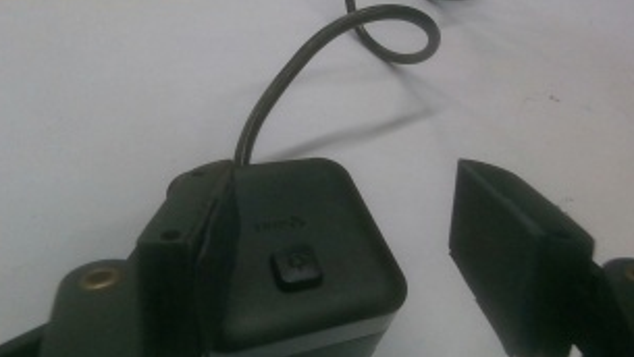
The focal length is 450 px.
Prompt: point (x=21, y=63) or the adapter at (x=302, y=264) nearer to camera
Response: the adapter at (x=302, y=264)

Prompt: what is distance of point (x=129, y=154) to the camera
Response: ~8.6 inches

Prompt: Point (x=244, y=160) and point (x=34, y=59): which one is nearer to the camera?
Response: point (x=244, y=160)

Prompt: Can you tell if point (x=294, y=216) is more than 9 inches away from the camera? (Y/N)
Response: N

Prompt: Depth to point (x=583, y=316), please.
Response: ~2.9 inches

